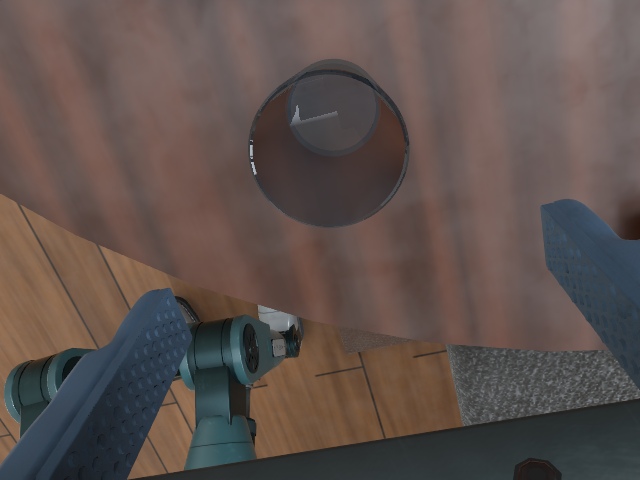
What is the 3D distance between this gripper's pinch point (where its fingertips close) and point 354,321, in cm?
21.3

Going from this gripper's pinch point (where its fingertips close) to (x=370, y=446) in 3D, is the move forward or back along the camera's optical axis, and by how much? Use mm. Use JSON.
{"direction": "back", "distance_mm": 89}

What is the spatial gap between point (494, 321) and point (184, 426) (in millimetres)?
1257

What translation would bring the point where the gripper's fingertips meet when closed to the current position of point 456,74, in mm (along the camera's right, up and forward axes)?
(68, 105, 134)

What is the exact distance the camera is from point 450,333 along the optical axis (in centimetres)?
36.0

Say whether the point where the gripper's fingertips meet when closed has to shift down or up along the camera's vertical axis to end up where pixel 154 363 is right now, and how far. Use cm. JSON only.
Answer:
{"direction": "down", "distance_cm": 2.2}

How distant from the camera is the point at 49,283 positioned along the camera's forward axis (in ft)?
4.040

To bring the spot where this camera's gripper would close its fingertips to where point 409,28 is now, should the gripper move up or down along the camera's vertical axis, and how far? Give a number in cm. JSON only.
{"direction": "up", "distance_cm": 12.7}

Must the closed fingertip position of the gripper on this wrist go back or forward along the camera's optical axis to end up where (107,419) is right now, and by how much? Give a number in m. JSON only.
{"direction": "back", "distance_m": 0.040}

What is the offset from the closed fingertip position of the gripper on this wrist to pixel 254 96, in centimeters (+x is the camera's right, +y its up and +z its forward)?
(-4.8, 9.5, 14.4)

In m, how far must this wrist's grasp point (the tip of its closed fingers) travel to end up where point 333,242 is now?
0.182

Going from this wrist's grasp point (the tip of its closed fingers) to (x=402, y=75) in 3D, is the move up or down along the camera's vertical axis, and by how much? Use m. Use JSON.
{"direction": "up", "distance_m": 0.105}

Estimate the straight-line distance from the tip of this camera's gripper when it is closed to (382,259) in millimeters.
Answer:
188

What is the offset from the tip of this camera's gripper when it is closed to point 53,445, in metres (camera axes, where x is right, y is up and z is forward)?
(-0.063, -0.030, -0.051)

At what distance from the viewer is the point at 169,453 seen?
145.7cm

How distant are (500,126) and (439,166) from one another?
0.041 m

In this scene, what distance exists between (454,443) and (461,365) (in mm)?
615

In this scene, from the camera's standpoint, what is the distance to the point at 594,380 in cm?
63.0

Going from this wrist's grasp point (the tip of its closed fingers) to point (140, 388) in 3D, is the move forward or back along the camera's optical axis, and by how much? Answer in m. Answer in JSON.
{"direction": "back", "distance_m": 0.024}

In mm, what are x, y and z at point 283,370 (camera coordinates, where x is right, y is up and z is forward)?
(-95, -339, 1312)
